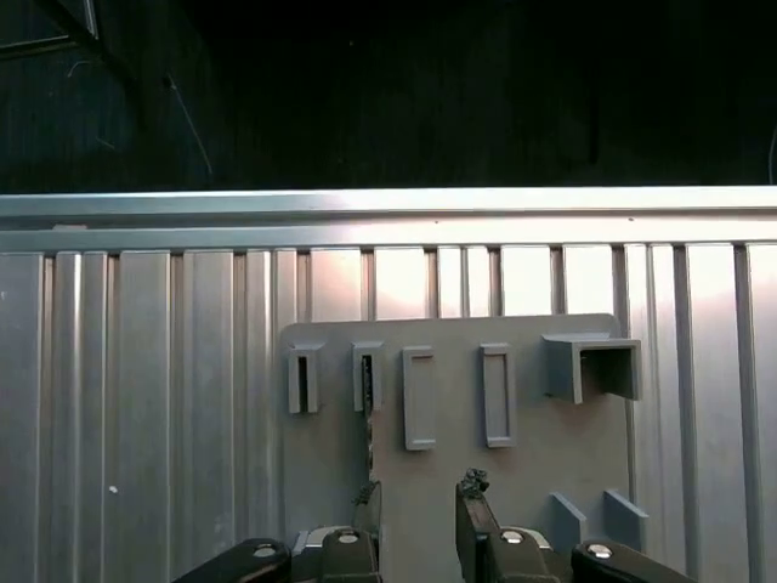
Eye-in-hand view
the grey slot block seen at (498, 358) measured width - 0.7 in
max dimension of the grey slot block seen at (498, 358) - 2.4 in
depth to the grey holder plate - 11.5 in
